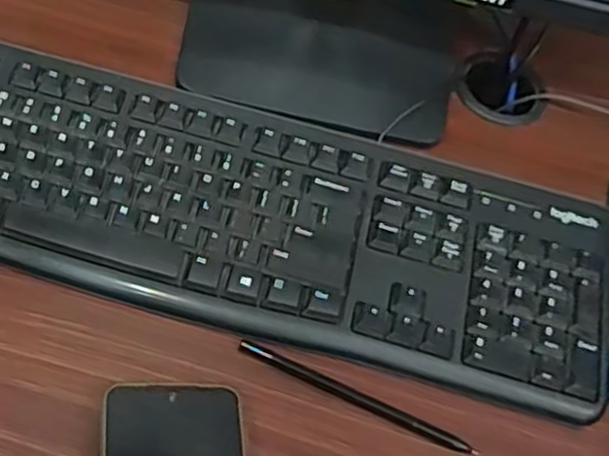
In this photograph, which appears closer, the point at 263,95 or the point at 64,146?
the point at 64,146

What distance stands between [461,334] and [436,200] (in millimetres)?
89

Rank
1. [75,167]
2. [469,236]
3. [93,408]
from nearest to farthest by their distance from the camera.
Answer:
[93,408] < [75,167] < [469,236]

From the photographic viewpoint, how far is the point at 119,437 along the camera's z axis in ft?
1.167

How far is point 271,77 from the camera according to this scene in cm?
50.4

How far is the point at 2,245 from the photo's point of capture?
0.389 m

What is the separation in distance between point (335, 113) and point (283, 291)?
144 millimetres

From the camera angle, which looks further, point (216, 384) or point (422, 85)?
point (422, 85)

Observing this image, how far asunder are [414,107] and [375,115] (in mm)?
30

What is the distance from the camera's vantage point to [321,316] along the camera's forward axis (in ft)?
1.387

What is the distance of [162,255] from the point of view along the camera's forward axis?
0.410 m

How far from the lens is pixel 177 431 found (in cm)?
36.7

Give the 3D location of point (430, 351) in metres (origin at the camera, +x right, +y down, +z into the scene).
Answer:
(0.068, 0.072, 0.432)

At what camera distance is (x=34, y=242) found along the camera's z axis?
1.299 feet

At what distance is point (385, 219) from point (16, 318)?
0.764 ft

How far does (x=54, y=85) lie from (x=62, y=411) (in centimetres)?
21.6

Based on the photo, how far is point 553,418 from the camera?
0.443 m

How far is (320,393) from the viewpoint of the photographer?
41.2cm

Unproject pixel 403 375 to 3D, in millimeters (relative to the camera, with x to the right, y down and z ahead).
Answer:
(53, 86, 427)

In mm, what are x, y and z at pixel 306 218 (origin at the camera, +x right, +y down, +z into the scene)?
(-2, -5, 448)

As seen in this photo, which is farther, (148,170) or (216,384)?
(148,170)

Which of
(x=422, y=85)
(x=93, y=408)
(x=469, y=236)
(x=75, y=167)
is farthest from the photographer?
(x=422, y=85)

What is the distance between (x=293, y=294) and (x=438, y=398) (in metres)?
0.099
